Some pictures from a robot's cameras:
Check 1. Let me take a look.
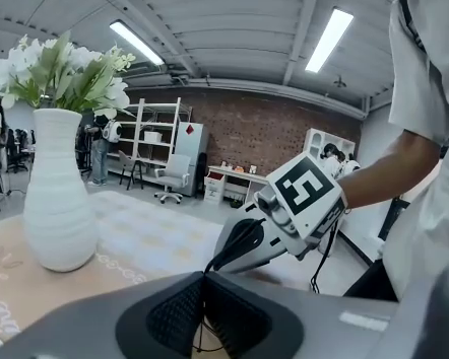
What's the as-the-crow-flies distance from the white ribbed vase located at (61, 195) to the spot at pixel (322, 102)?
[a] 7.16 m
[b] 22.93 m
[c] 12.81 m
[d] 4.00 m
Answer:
[d]
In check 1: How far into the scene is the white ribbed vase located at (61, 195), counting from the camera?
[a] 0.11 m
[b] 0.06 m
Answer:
[a]
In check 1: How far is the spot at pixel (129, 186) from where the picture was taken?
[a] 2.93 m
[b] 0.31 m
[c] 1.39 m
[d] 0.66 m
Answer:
[a]
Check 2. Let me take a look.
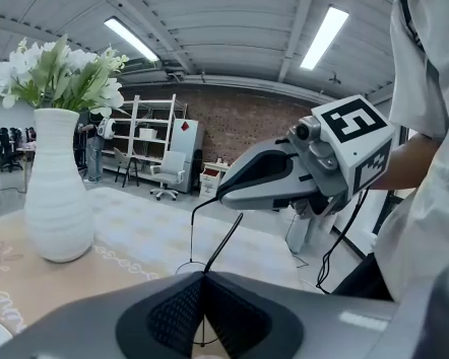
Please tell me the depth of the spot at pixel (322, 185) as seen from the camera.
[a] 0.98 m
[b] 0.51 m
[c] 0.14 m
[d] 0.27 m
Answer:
[c]
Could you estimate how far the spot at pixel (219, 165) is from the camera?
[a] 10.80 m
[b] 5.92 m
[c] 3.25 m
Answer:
[c]
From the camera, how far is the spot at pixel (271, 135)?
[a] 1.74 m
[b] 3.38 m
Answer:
[b]
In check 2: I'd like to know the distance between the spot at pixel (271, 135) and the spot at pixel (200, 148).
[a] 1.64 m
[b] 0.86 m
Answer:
[a]
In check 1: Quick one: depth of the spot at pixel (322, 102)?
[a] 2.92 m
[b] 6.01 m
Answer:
[a]
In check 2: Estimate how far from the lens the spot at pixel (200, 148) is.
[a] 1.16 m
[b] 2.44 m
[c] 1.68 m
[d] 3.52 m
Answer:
[d]
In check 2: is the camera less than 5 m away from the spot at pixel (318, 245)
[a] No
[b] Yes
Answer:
[b]
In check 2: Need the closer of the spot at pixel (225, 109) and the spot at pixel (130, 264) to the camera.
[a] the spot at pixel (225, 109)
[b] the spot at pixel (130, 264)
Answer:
[b]
